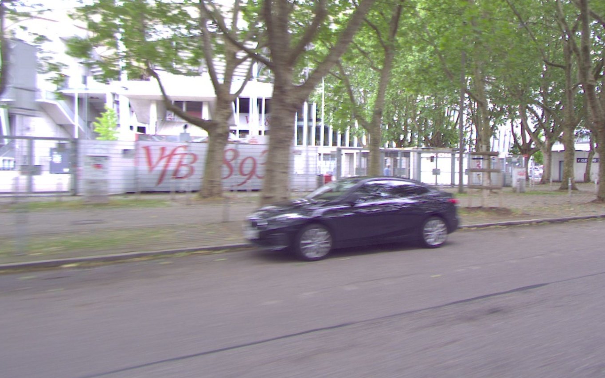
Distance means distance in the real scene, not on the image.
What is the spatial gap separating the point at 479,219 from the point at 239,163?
49.5ft

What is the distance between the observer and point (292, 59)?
11131 millimetres

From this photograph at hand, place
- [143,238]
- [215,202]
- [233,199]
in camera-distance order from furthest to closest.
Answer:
[233,199]
[215,202]
[143,238]

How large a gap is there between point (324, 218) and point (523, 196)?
631 inches

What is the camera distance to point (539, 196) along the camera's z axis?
810 inches

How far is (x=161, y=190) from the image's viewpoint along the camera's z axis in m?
21.3

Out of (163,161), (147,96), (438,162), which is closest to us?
(163,161)

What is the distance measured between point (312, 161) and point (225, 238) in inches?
686

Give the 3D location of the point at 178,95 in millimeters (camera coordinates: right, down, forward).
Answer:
(-17420, -12669, 62724)

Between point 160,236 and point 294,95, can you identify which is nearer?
point 160,236

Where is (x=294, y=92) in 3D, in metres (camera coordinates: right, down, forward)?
(-0.18, -2.38, 11.17)

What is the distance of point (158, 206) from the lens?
47.2ft

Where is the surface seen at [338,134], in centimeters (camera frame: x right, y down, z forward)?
(647, -919, 7652)

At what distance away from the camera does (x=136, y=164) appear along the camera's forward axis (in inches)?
876

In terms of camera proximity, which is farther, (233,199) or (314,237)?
(233,199)

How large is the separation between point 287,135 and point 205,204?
5.40 meters

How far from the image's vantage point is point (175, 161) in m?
23.0

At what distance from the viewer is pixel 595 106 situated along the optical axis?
18.0m

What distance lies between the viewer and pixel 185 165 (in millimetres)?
23197

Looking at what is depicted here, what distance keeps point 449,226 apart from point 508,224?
4.10 m

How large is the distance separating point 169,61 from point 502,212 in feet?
45.2

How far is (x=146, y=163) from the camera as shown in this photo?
73.6ft

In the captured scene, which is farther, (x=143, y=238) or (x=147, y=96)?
(x=147, y=96)
